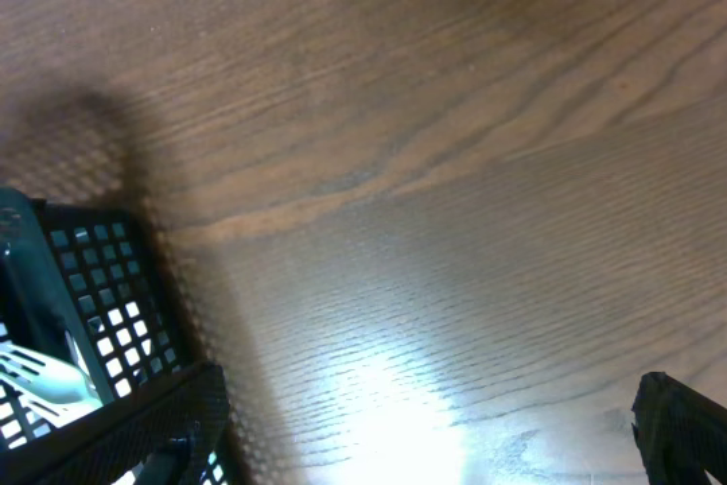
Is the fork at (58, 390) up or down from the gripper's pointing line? down
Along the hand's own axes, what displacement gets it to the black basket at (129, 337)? 170 mm left, then 82 mm down, then 129 mm forward
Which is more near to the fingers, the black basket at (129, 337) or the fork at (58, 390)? black basket
